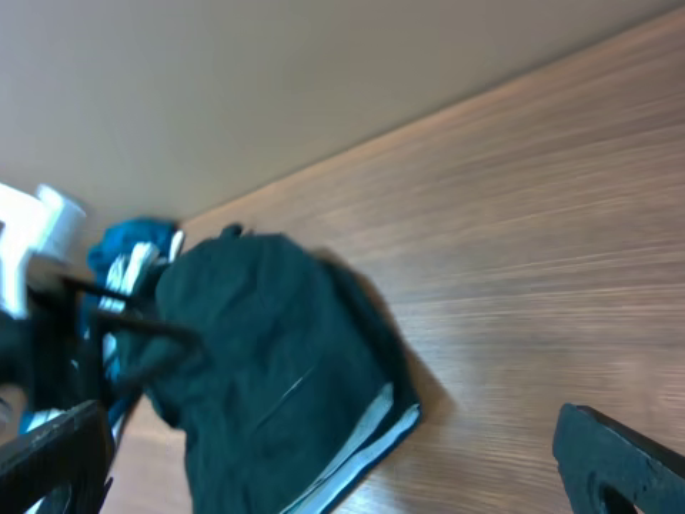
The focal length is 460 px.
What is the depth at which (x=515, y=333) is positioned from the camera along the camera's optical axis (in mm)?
327

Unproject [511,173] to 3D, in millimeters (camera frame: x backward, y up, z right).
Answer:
(-400, 72, 147)

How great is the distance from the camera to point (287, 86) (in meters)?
0.514

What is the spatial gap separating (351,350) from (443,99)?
29.0cm

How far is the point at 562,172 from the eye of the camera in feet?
1.196

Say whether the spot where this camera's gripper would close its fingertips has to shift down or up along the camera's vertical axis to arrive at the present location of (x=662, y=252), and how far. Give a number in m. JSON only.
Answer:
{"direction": "up", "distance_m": 0.038}

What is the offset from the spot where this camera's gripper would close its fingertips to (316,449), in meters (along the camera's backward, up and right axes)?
(-0.268, -0.116, -0.021)

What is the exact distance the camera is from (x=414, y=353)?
0.379 meters

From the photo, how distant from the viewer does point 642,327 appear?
0.276 metres

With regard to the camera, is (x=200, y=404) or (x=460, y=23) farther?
(x=200, y=404)

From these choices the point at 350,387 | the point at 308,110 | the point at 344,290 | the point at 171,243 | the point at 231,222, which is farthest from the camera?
the point at 171,243

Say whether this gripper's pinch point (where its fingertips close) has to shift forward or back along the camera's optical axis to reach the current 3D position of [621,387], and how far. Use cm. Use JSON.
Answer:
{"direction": "forward", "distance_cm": 17.3}

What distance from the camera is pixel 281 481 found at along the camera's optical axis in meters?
0.376

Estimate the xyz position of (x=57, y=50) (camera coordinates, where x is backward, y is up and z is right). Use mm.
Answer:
(-517, 233, -321)

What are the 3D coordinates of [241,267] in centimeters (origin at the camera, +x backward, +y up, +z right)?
(-51.6, -1.2, -11.2)

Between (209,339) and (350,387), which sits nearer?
(350,387)

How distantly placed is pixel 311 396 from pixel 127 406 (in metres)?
0.405

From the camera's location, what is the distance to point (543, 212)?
36.1cm

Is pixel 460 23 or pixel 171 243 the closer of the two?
pixel 460 23

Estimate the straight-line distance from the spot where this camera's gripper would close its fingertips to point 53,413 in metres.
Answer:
0.234

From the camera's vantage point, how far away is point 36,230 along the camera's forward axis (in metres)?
0.270

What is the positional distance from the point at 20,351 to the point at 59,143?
0.542m

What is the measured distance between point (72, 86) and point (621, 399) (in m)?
0.652

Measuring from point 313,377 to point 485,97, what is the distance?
323mm

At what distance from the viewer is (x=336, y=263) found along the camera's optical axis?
0.503 meters

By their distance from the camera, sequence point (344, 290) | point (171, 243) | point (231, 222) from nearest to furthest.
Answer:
point (344, 290) → point (231, 222) → point (171, 243)

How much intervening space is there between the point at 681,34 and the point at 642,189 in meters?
0.140
